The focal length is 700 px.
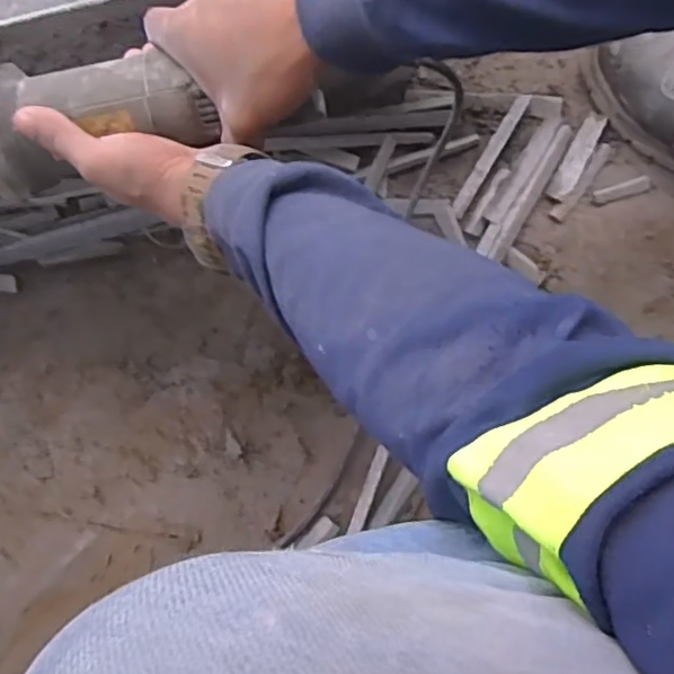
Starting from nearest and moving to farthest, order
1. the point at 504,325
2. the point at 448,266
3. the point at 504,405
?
the point at 504,405 < the point at 504,325 < the point at 448,266

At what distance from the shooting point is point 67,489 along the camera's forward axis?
600 mm

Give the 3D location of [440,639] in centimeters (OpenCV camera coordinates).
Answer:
(2.1, 6.2, 14.3)

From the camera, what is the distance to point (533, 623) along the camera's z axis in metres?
0.162

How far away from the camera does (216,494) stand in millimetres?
594

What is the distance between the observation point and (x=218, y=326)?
2.075ft

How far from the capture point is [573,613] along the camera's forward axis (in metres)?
0.176

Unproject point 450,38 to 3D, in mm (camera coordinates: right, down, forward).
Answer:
(53, -140, 328)

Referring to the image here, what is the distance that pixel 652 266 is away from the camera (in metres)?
0.629

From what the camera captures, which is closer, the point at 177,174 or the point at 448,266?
the point at 448,266

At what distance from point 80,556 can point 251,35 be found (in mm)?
437

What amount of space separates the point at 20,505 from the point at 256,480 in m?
0.203

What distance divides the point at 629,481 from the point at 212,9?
0.326m

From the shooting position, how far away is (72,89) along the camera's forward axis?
1.341 feet

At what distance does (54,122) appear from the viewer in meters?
0.399

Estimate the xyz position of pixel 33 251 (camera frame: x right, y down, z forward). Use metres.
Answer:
(-0.279, -0.078, 0.643)

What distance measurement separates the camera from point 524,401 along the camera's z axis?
0.720 feet

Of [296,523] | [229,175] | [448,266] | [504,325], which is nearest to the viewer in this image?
[504,325]

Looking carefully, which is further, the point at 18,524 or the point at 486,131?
the point at 486,131

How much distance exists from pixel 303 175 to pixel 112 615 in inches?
9.82

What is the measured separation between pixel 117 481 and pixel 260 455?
124 millimetres

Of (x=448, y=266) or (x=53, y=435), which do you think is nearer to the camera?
(x=448, y=266)

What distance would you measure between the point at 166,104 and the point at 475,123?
1.142ft
